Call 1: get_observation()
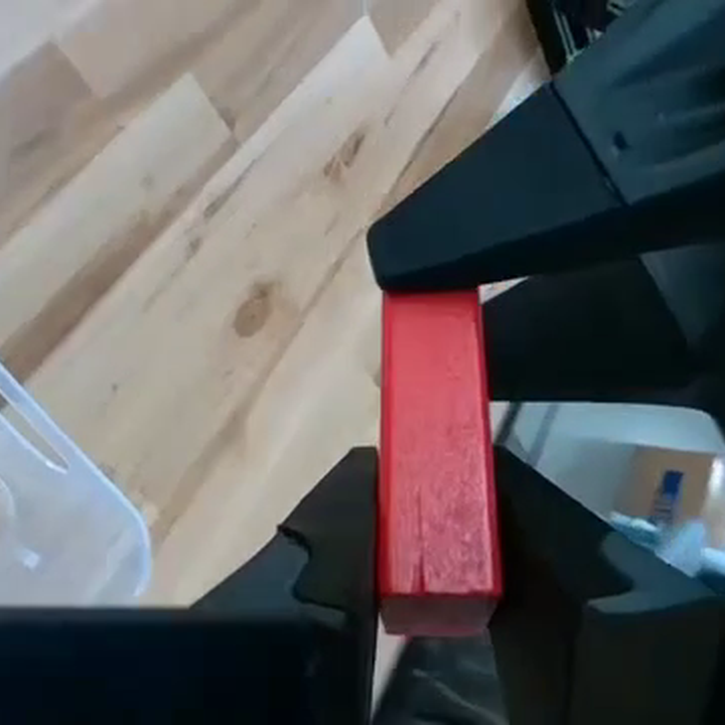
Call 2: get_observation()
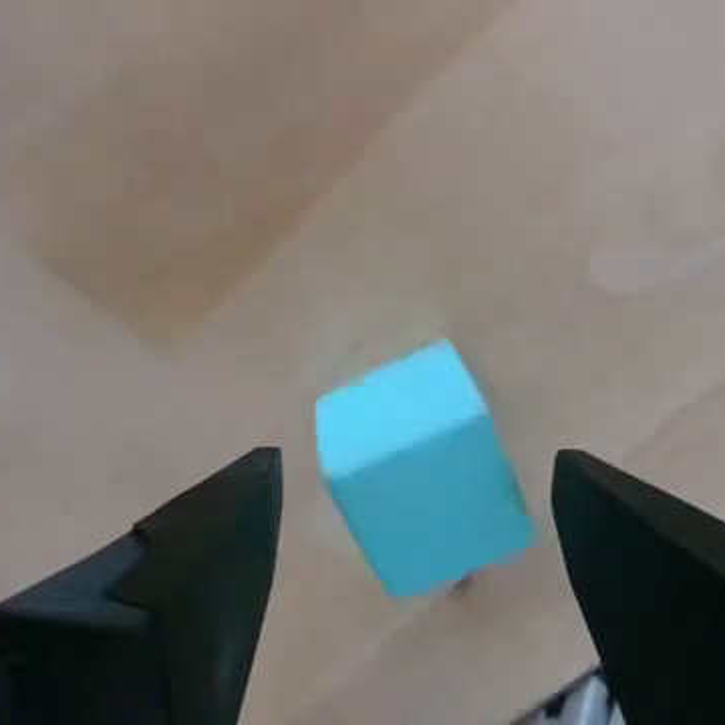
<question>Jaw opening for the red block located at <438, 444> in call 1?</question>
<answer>I'd estimate 0.015 m.</answer>
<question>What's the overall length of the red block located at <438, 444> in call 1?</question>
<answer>It comes to about 0.048 m.</answer>
